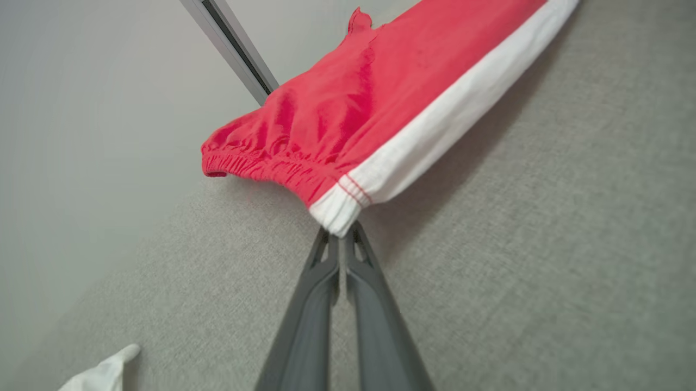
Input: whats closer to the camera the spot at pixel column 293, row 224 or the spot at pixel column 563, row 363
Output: the spot at pixel column 563, row 363
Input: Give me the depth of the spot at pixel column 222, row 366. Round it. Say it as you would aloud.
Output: fourteen centimetres
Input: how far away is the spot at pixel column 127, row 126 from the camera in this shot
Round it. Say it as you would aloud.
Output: forty-six centimetres
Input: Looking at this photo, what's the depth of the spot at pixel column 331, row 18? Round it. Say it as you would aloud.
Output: sixty-one centimetres
